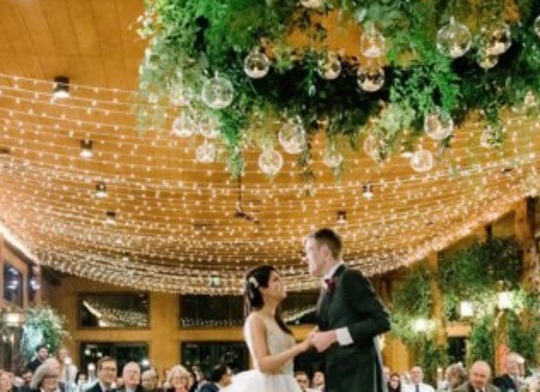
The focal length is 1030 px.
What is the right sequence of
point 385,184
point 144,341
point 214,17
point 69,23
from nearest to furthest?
point 214,17 → point 69,23 → point 385,184 → point 144,341

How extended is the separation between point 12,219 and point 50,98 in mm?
7577

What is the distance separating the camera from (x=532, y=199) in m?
14.2

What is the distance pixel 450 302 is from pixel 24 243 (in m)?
8.03

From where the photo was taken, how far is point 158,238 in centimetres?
1734

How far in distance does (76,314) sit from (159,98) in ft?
73.2

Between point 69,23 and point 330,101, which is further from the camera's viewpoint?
point 69,23

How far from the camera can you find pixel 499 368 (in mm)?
13562

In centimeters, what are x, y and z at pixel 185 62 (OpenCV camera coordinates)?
(-37, -58, 456)

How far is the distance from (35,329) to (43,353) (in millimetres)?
4088

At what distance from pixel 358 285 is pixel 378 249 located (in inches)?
567

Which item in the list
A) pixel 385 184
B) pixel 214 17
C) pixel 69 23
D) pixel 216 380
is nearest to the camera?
pixel 214 17

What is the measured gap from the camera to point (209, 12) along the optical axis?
171 inches

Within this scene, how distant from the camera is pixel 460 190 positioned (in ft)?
42.8

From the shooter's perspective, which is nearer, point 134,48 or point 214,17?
point 214,17

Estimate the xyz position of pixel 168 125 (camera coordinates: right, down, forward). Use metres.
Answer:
(-0.98, -0.68, 10.13)

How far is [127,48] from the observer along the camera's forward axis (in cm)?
831

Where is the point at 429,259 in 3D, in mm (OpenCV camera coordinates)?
(3015, 1191, 19193)

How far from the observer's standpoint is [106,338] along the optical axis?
85.2ft

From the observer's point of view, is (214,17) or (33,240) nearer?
(214,17)

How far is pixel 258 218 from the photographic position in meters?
15.6

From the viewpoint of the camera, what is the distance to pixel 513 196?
527 inches

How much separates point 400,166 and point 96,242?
24.2 feet
